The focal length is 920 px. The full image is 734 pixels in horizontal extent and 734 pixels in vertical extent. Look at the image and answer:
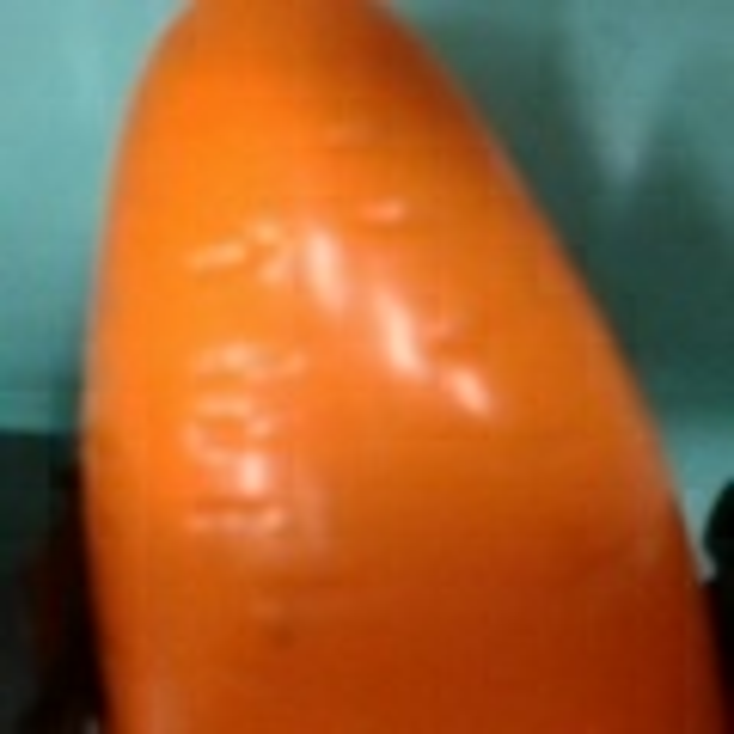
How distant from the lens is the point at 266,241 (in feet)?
0.182

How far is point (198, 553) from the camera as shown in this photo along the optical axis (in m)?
0.056

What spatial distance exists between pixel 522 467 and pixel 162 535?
22mm

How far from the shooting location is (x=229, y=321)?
0.055m

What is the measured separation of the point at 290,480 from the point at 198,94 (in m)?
0.024

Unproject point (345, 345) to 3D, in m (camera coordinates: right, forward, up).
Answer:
(-0.003, 0.055, 0.003)

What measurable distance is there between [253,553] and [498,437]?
1.6 centimetres

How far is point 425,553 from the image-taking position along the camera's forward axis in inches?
2.20

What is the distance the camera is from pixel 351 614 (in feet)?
0.184

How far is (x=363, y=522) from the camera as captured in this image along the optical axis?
0.055 meters

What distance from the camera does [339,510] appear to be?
0.182 ft

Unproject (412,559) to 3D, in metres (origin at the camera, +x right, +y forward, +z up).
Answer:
(0.001, 0.056, -0.010)

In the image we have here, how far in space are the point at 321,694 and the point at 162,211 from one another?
31 millimetres

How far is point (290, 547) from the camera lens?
0.055 meters

